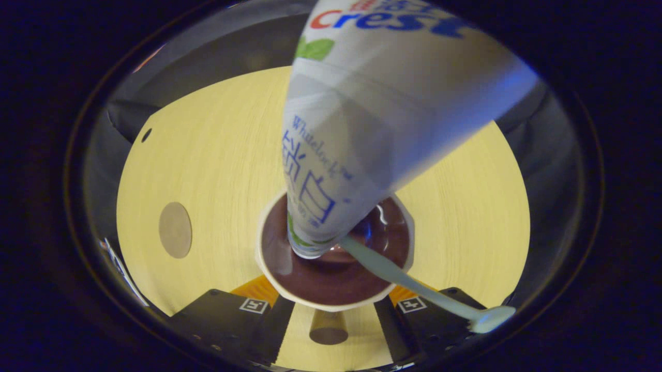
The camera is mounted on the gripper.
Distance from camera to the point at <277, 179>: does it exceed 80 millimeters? Yep
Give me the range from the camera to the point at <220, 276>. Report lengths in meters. Approximately 0.145 meters
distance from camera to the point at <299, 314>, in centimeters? Approximately 13.9 centimeters
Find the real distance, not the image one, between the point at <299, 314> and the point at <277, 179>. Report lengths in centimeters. Approximately 18.6 centimeters
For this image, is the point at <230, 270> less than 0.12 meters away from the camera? Nope
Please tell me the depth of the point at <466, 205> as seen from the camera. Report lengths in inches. Approximately 7.1 inches
